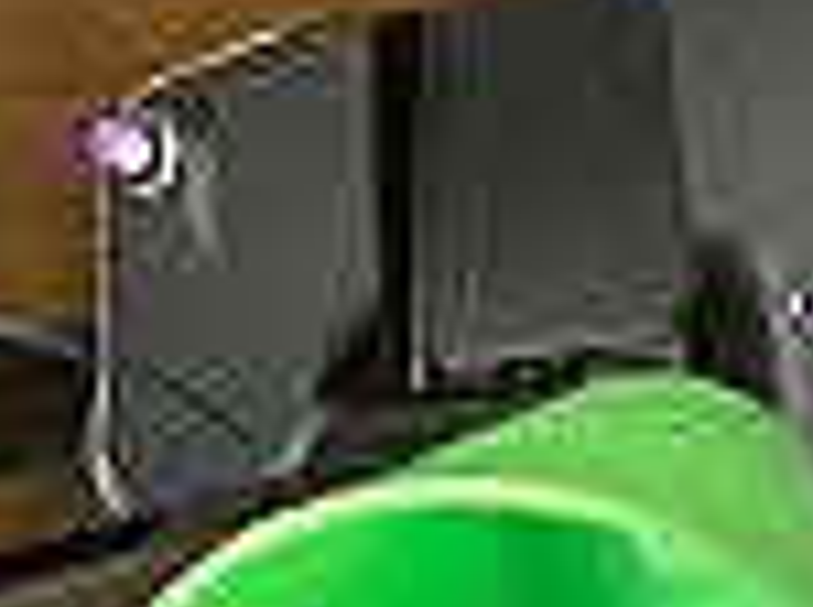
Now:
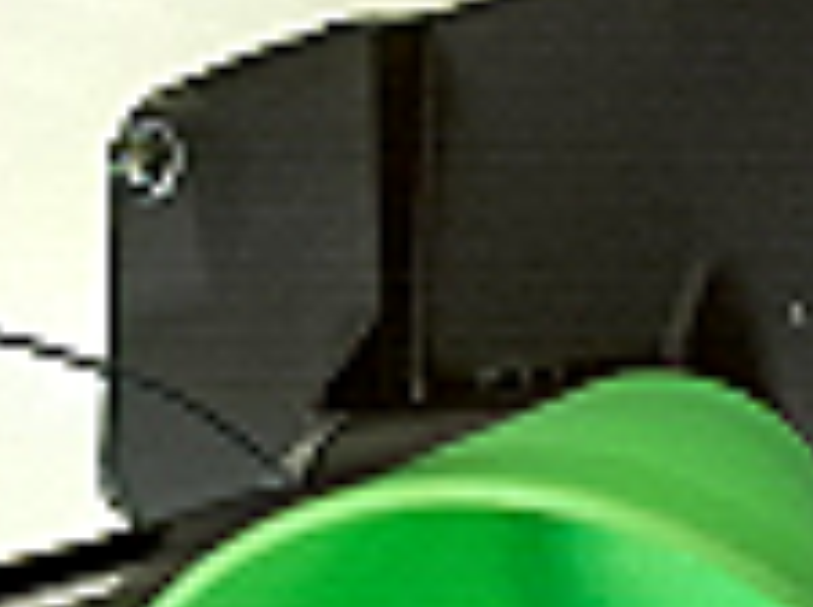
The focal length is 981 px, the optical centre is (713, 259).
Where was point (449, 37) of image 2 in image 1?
[447, 29]
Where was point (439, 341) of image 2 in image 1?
[438, 330]
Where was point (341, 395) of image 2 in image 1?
[340, 384]
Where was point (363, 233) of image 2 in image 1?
[361, 224]
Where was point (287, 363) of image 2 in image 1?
[286, 354]
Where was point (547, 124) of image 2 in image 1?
[545, 115]
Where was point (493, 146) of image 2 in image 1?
[491, 137]
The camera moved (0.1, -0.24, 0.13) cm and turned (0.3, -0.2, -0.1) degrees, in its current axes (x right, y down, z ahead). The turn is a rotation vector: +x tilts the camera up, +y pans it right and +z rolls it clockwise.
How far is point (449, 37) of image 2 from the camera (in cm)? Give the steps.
In image 1: (447, 29)
Lens distortion: small
Without the rotation = (447, 29) rotated by (-0.3, 0.2, 0.1) degrees = (451, 34)
Disparity in y = 34 - 37 = -3 px, too small to triangulate
Estimated depth ~ 61.2 cm
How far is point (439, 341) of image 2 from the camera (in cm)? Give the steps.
In image 1: (438, 330)
Lens distortion: small
Without the rotation = (438, 330) rotated by (-0.3, 0.2, 0.1) degrees = (441, 335)
Disparity in y = 335 - 341 = -6 px, too small to triangulate
Estimated depth ~ 56.7 cm
